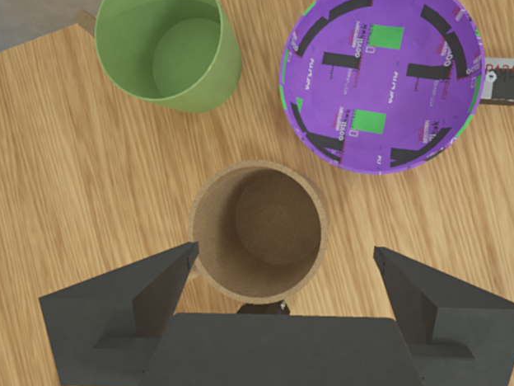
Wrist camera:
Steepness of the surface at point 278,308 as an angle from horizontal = 90 degrees
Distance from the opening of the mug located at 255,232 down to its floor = 0.096 m
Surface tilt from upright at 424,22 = 43 degrees
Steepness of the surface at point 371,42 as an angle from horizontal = 0 degrees
